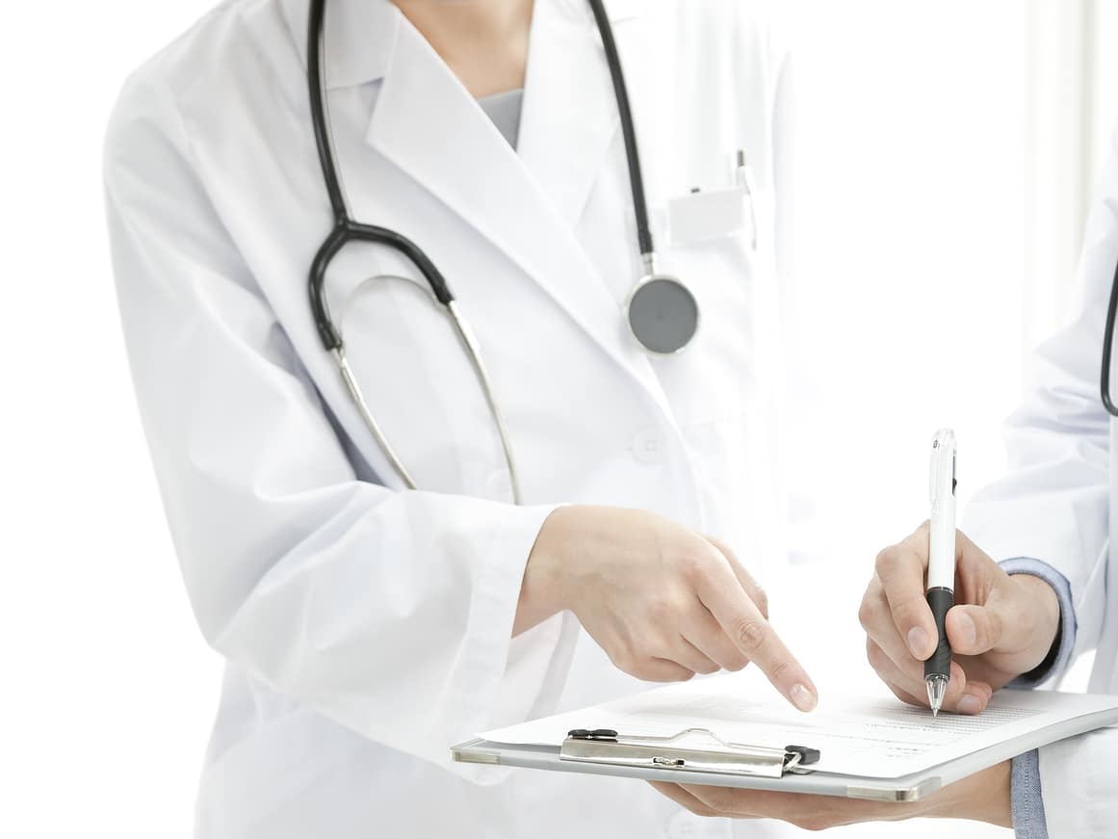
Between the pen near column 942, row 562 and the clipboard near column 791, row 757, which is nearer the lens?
clipboard
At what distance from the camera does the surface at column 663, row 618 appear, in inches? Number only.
37.7
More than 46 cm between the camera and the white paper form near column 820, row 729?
yes
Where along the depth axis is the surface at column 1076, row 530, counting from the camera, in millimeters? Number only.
1093
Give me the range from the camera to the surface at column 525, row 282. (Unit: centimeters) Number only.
110.8
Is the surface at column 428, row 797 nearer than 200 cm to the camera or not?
yes
